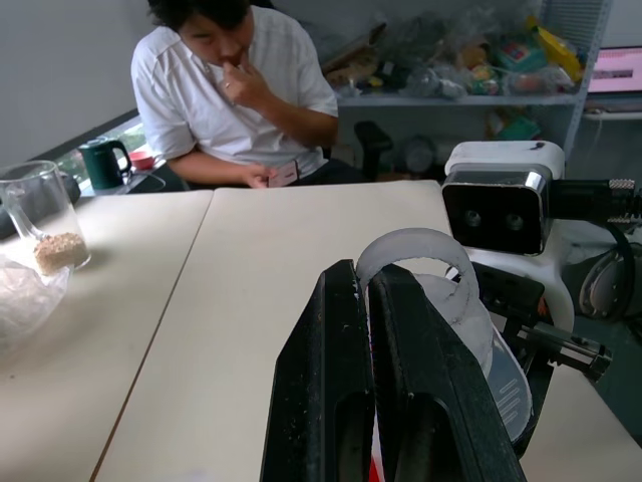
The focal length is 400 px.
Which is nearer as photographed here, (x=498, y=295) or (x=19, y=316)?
(x=498, y=295)

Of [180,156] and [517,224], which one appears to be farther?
[180,156]

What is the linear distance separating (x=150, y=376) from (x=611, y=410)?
1.221 ft

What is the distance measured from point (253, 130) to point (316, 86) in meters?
0.192

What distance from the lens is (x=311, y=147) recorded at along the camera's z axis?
105.5cm

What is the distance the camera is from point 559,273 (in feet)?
0.600

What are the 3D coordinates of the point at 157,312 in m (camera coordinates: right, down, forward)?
(-0.169, 0.073, 0.410)

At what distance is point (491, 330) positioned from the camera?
0.102 meters

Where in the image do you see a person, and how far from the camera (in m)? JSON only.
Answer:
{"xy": [236, 90], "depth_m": 0.878}

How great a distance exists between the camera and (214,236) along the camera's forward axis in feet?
1.789

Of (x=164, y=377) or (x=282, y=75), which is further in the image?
(x=282, y=75)

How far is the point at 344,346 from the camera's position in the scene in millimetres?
65

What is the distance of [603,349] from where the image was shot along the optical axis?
0.495 ft

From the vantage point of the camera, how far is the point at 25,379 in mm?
341

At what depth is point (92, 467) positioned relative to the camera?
27.1 cm

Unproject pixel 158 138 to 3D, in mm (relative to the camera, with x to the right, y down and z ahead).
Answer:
(-392, -255, 959)

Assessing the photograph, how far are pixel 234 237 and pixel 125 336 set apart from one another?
7.90 inches

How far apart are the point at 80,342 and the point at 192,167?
2.309ft
